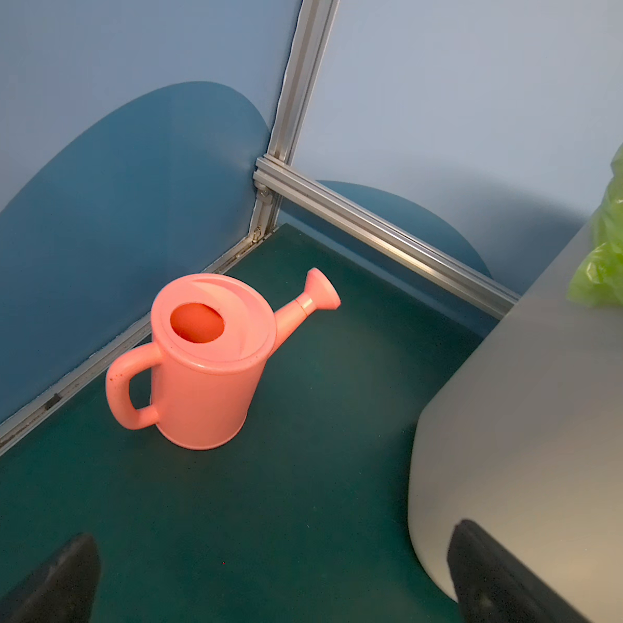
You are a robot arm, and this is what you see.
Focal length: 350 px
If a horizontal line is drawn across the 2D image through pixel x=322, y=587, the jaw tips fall above it.
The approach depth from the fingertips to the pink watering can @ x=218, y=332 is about 18.7 centimeters.
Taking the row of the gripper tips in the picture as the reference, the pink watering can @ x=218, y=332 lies above it.
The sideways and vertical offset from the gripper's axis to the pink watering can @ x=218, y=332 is 3.6 centimeters to the left and 2.7 centimeters down.
